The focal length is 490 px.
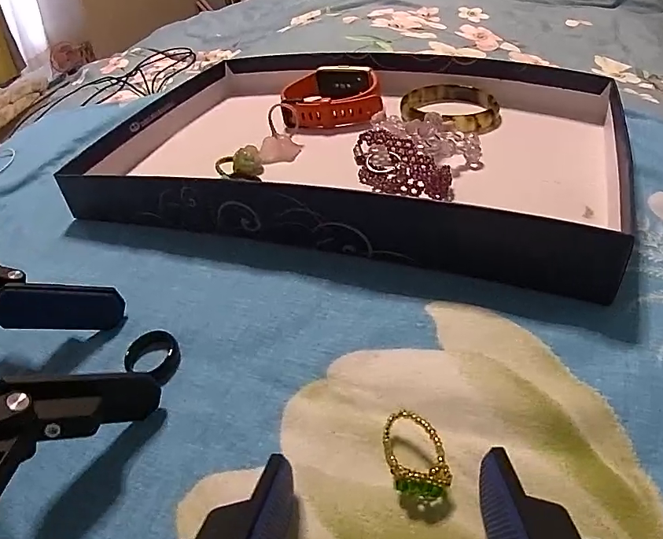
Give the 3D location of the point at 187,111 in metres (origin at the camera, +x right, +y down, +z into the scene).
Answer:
(-0.112, -0.124, 0.349)

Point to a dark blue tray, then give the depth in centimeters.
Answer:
[348, 230], 18.8 centimeters

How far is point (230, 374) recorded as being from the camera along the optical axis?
159 mm

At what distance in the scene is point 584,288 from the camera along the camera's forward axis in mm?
155

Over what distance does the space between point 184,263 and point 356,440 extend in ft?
0.397

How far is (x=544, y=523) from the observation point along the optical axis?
0.076m

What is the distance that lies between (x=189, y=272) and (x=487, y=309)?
0.125 m

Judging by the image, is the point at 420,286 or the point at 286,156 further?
the point at 286,156

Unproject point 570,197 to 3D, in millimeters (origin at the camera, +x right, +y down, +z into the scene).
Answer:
(112, -37, 209)

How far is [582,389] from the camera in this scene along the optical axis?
130 mm

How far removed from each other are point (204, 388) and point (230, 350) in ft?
0.056

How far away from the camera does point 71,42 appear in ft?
7.154

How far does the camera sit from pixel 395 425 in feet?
0.435

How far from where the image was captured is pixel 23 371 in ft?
0.585

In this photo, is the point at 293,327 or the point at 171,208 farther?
the point at 171,208

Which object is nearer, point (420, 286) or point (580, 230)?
point (580, 230)

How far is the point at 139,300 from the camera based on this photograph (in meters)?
0.199
